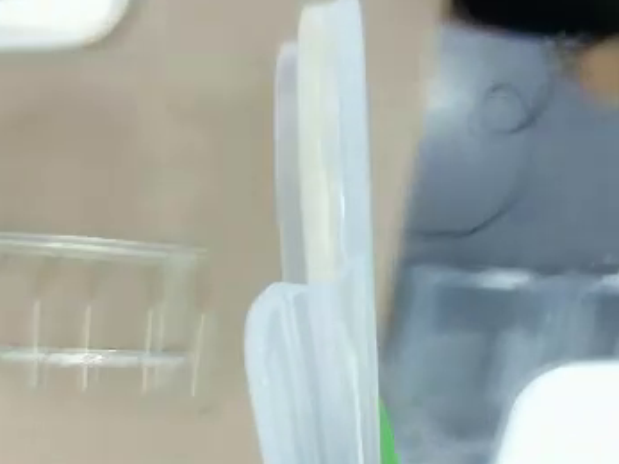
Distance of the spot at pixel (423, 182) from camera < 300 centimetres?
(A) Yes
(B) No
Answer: (A) Yes
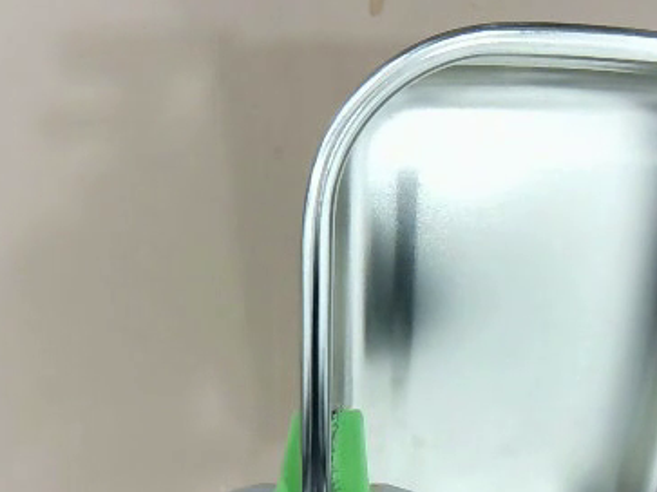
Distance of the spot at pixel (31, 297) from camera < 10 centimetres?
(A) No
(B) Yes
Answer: (A) No
